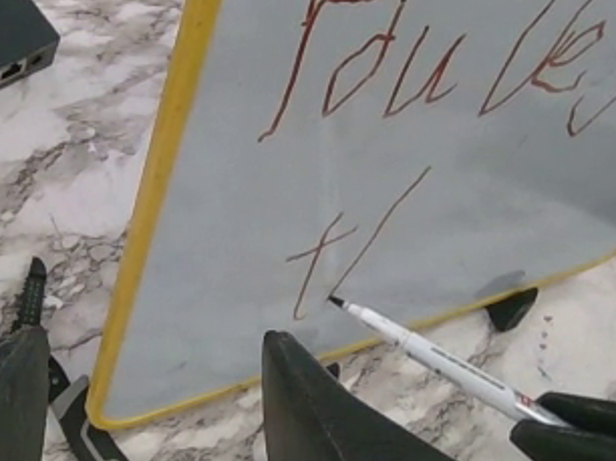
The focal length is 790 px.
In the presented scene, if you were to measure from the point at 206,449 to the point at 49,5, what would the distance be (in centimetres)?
25.1

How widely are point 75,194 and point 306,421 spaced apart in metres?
0.31

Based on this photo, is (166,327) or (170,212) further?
(166,327)

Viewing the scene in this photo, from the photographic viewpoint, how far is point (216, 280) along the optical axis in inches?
10.68

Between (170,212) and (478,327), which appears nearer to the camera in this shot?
(170,212)

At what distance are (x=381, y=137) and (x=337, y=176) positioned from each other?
0.02 meters

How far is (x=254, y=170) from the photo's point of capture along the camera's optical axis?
228 mm

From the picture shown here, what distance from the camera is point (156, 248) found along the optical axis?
233 millimetres

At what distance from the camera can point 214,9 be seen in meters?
0.17

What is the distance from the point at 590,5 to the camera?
0.25 meters

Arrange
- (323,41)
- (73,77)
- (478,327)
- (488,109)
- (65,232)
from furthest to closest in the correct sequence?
(478,327), (73,77), (65,232), (488,109), (323,41)

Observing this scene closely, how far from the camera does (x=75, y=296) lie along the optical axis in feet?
1.19

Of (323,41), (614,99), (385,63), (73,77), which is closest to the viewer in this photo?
(323,41)

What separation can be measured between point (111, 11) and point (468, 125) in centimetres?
24.5

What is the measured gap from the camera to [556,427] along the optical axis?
30.3cm

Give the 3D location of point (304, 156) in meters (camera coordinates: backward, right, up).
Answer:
(-0.236, -0.002, 0.022)

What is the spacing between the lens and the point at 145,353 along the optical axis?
288 millimetres

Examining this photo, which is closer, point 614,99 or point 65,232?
point 614,99

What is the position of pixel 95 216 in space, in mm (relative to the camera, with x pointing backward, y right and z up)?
(-384, -106, 7)

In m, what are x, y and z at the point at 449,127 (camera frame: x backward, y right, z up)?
(-0.270, 0.046, 0.034)

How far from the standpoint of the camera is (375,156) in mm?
259

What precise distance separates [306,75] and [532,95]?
10.7 centimetres

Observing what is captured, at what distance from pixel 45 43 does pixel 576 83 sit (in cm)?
24.4
